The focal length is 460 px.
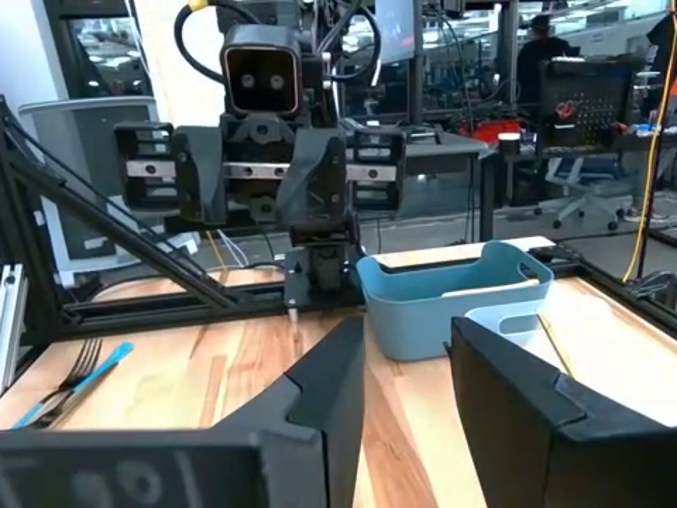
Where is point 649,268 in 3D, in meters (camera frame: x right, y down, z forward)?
(1.865, 0.089, 2.601)

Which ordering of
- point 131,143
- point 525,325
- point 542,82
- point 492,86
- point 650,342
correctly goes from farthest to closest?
point 492,86 > point 542,82 > point 650,342 > point 525,325 > point 131,143

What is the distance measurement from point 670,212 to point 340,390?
4.05 m

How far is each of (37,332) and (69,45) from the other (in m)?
3.33

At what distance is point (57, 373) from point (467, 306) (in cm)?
46.1

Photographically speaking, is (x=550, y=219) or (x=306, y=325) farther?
(x=550, y=219)

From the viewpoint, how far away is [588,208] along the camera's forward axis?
341.7cm

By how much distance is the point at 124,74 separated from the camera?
3288 millimetres

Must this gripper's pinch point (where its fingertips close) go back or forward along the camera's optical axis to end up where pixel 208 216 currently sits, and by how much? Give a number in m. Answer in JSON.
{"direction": "forward", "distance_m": 0.134}

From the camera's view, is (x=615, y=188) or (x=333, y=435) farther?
(x=615, y=188)

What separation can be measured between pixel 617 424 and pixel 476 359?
0.095ft

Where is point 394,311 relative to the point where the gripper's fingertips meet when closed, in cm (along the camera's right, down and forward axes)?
(3.9, 3.9, 35.2)

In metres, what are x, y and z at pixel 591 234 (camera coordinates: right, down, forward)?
(1.829, -0.137, 3.170)

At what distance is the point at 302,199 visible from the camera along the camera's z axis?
26.1 cm

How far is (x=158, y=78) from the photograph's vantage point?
2.94 meters

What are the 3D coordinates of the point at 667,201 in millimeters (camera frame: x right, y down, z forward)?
(2589, -416, 3394)

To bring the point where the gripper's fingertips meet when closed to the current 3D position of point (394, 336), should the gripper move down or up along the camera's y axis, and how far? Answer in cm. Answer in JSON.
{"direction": "down", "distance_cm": 6.8}

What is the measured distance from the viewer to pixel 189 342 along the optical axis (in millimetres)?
573

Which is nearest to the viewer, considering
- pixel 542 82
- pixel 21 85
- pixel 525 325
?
pixel 525 325

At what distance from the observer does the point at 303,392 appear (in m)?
0.07

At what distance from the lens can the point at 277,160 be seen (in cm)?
30.0

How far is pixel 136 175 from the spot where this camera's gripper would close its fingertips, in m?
0.26

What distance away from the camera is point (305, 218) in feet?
0.89

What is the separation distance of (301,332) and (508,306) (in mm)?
259

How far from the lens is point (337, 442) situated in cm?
6.7

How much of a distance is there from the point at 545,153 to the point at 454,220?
57.08 inches

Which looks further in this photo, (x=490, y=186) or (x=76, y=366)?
(x=490, y=186)
